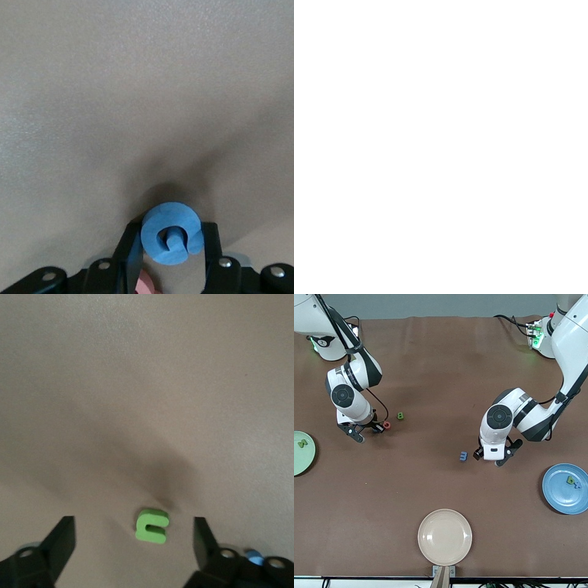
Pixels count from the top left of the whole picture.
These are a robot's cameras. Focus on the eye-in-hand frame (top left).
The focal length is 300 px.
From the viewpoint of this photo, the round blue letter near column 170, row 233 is fifteen centimetres away.
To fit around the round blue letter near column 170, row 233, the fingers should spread three centimetres.
